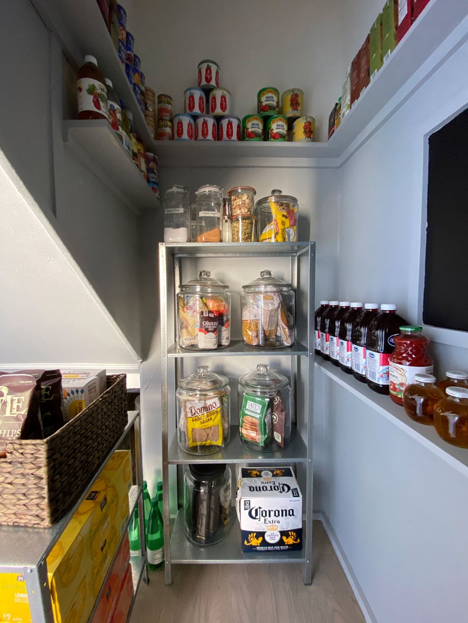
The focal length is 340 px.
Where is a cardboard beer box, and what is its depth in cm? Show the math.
Pixel: (269, 510)
Edges: (263, 468), (274, 551)
Apparent span = √((274 - 263)² + (551 - 468)²) = 84 px
True span ≈ 32.2 cm
Depth = focal length × true span / apparent span = 340 × 32.2 / 84 = 130.3 cm
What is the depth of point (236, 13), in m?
1.463
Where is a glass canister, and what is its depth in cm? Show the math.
Pixel: (202, 411)
Edges: (201, 453), (205, 366)
Apparent span = √((205 - 201)² + (453 - 366)²) = 87 px
True span ≈ 34.3 cm
Depth = focal length × true span / apparent span = 340 × 34.3 / 87 = 134.0 cm
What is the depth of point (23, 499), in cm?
75.4
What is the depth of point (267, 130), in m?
1.422
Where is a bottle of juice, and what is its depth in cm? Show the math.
Pixel: (381, 346)
Edges: (374, 391), (389, 303)
Apparent span = √((389 - 374)² + (391 - 303)²) = 89 px
True span ≈ 25.1 cm
Depth = focal length × true span / apparent span = 340 × 25.1 / 89 = 95.9 cm
